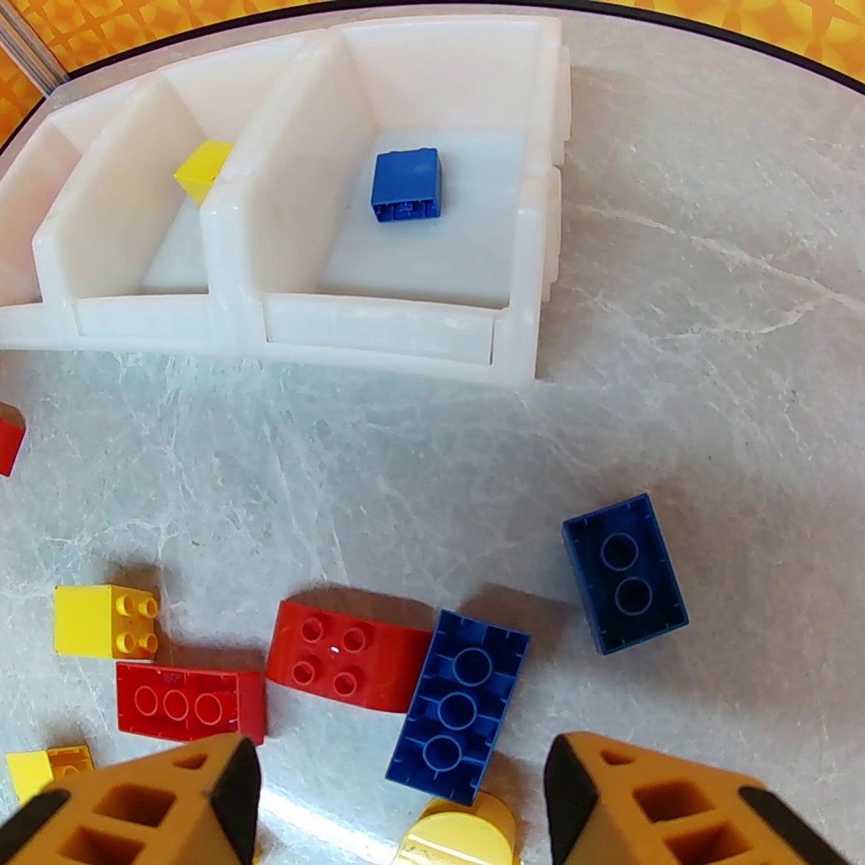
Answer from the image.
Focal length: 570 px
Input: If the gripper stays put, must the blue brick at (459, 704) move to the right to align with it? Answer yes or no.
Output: no
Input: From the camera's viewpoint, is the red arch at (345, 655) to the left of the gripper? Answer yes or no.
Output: yes
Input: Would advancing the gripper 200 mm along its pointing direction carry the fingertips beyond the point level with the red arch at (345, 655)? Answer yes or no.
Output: yes
